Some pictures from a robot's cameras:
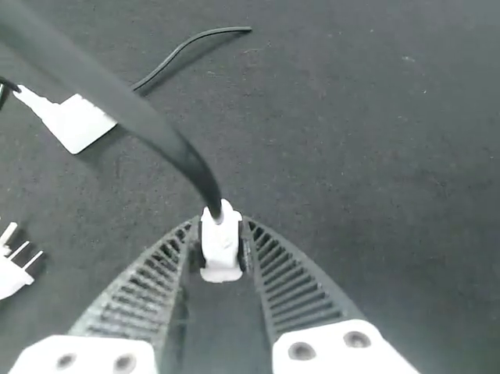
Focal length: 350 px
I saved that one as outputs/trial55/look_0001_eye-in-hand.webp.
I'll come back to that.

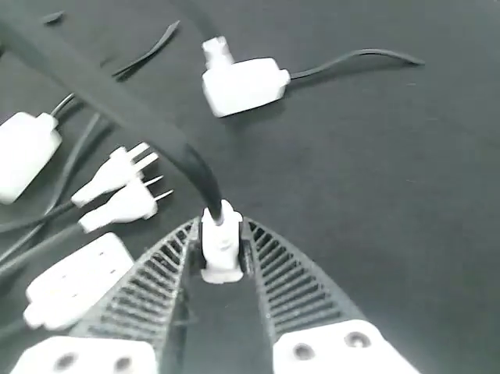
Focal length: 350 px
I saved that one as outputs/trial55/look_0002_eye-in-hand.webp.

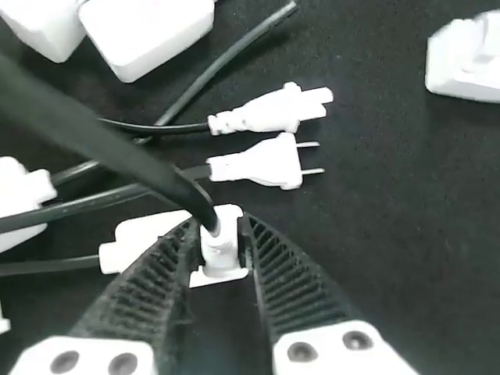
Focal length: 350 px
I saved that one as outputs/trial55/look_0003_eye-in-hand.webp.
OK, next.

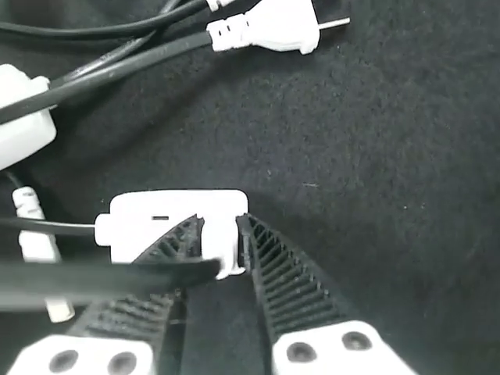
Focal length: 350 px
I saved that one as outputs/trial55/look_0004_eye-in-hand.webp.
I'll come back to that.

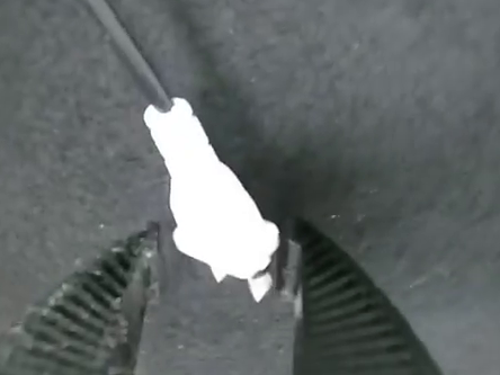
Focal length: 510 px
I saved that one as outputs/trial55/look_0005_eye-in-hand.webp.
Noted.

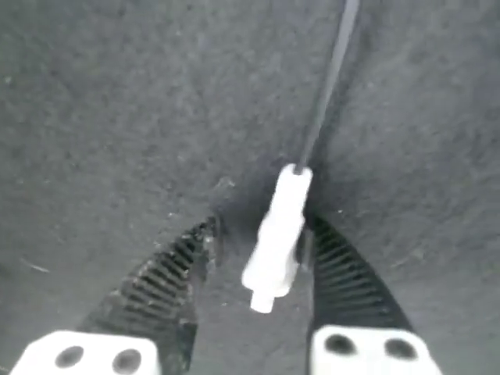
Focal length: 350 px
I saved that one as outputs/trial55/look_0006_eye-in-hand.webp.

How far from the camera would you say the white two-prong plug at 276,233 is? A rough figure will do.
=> 10 centimeters
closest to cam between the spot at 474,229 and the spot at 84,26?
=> the spot at 84,26
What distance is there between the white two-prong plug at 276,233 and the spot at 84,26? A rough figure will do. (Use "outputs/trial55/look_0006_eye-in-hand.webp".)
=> 7 centimeters
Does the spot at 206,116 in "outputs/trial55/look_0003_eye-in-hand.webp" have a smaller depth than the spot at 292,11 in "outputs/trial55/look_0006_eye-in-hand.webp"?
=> no
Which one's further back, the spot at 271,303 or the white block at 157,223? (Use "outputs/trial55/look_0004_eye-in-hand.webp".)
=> the white block at 157,223
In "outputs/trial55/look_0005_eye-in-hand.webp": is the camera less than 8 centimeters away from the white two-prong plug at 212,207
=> no
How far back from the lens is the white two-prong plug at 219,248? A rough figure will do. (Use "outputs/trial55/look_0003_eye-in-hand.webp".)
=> 12 centimeters
